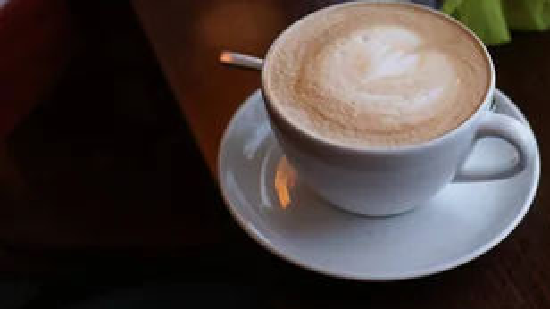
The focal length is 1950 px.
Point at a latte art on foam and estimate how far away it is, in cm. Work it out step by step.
Position in the image: (377, 74)
Endpoints: (265, 74), (490, 74)
Size in the image = 490 - 265 = 225 px
Physical size ~ 10.9 cm
Depth = focal length * physical size / size in the image = 1950 * 10.9 / 225 = 94.5 cm
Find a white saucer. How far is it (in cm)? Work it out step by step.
Position in the image: (365, 236)
Endpoints: (222, 190), (515, 225)
Size in the image = sqrt((515 - 222)**2 + (225 - 190)**2) = 295 px
Physical size ~ 14.3 cm
Depth = focal length * physical size / size in the image = 1950 * 14.3 / 295 = 94.5 cm
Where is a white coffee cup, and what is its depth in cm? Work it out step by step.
Position in the image: (399, 163)
Endpoints: (295, 167), (534, 145)
Size in the image = sqrt((534 - 295)**2 + (167 - 145)**2) = 240 px
Physical size ~ 11.3 cm
Depth = focal length * physical size / size in the image = 1950 * 11.3 / 240 = 91.8 cm
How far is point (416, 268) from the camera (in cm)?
91.6
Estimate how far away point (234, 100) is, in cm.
103.4
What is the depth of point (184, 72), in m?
1.061
